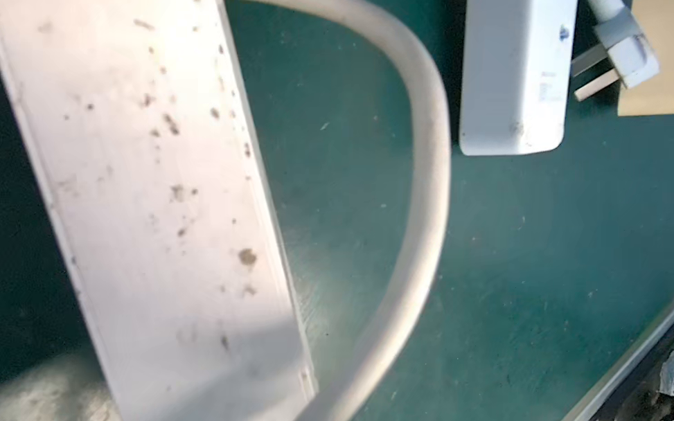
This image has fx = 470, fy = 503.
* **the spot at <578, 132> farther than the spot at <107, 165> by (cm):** 21
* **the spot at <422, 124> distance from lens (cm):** 10
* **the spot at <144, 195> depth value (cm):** 9
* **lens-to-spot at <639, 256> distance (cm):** 37
